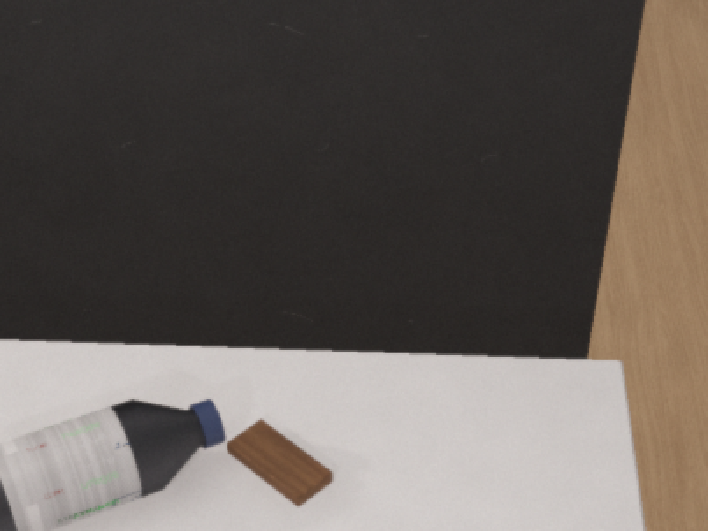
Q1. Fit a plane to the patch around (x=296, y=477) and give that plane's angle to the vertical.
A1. 90°

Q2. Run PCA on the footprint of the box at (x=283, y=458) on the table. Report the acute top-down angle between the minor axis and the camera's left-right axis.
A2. 45°

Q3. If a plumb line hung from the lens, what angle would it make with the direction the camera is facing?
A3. 50°

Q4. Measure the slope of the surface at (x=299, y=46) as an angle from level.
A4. 90°

